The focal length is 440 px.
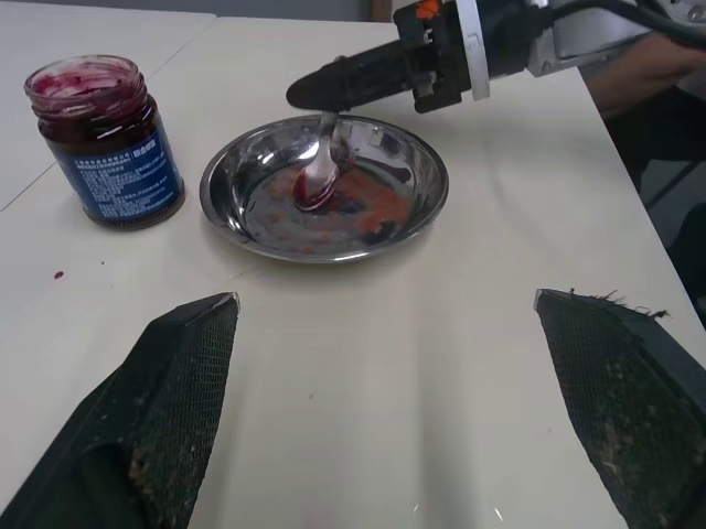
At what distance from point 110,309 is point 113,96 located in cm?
10.4

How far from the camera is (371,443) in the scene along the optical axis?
167 mm

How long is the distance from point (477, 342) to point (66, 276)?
8.39 inches

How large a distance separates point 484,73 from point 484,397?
171 mm

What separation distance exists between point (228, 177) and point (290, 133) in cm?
5.5

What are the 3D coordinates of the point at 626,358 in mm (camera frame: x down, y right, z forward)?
(15, 45, 70)

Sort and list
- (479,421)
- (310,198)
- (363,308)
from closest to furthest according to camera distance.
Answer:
(479,421) → (363,308) → (310,198)

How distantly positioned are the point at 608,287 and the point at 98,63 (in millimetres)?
292

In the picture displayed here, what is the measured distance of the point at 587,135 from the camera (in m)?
0.333

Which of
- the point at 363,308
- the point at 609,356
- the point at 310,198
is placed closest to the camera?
the point at 609,356

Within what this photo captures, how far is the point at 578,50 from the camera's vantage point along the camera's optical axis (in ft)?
0.729

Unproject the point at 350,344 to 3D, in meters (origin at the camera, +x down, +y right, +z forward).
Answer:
(0.034, 0.000, 0.198)

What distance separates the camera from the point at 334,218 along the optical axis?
254 mm

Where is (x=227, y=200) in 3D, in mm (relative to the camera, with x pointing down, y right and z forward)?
(-40, -71, 250)

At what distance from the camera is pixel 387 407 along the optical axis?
0.177 meters

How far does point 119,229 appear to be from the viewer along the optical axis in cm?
25.1

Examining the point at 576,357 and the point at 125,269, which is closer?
the point at 576,357

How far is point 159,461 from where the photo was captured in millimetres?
62

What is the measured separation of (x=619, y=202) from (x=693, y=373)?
252 mm

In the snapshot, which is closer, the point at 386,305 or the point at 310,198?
the point at 386,305

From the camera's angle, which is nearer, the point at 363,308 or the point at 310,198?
the point at 363,308

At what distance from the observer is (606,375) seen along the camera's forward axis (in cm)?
7.5

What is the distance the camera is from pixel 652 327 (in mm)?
71
